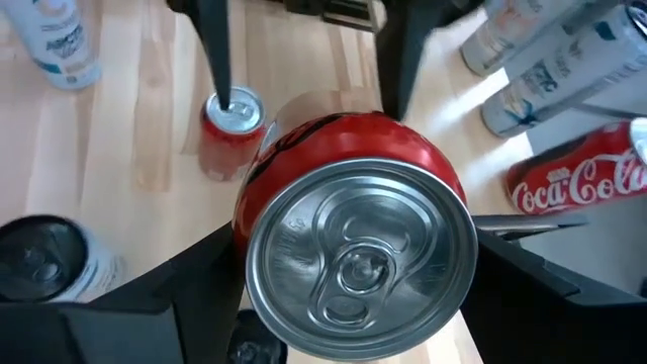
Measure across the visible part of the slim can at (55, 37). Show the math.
Physical size ≈ 5.6 cm
Opposite edges: (27, 49), (83, 26)
Size in pixels = sqrt((83 - 27)^2 + (49 - 26)^2) = 61 px
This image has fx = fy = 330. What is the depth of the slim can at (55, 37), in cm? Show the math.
Depth = focal length * physical size / size in pixels = 330 * 5.6 / 61 = 30.3 cm
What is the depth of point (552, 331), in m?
0.062
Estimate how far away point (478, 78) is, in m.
0.418
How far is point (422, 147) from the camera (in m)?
0.082
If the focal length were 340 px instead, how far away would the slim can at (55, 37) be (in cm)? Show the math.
Depth = focal length * physical size / size in pixels = 340 * 5.6 / 61 = 31.2 cm
